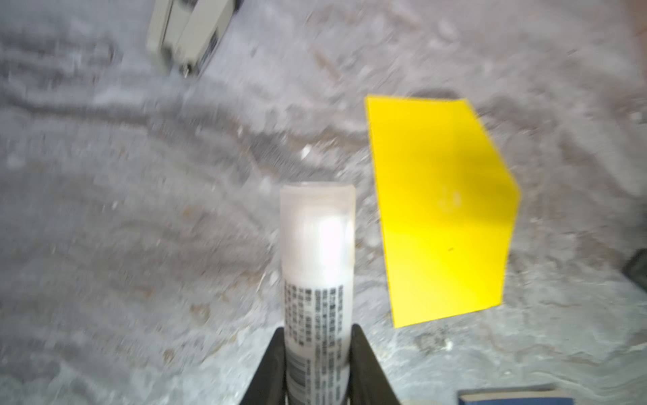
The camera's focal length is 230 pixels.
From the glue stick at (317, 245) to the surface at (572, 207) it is 0.406 meters.
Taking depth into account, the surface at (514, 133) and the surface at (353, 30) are 0.237 meters apart.
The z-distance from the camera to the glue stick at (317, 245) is 0.067 meters.
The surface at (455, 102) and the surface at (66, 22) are 0.385 meters apart.
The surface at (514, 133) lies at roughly 0.291 meters from the camera.
